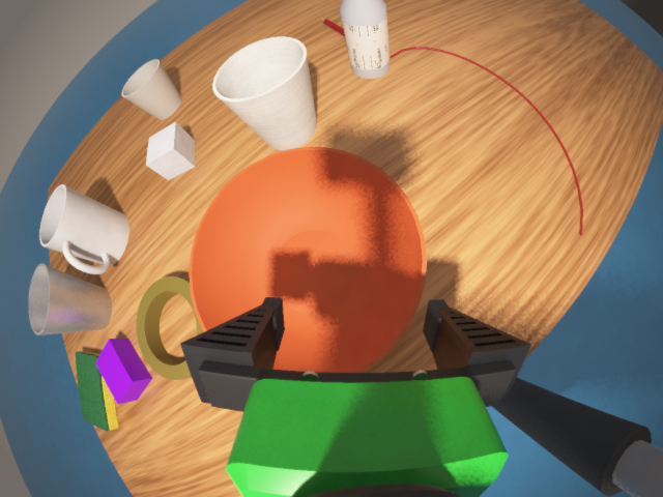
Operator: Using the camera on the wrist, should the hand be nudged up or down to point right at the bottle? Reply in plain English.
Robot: In the picture, up.
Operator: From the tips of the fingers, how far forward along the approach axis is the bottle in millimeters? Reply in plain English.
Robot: Approx. 180 millimeters.
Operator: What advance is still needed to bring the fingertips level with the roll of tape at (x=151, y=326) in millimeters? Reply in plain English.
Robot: 96 millimeters more.
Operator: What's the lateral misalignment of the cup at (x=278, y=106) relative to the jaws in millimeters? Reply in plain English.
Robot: My estimate is 60 millimeters left.
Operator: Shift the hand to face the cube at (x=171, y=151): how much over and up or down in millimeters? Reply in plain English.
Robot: Shift it 200 millimeters left and 91 millimeters up.
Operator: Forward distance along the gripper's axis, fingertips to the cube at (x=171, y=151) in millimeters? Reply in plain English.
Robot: Approx. 175 millimeters.
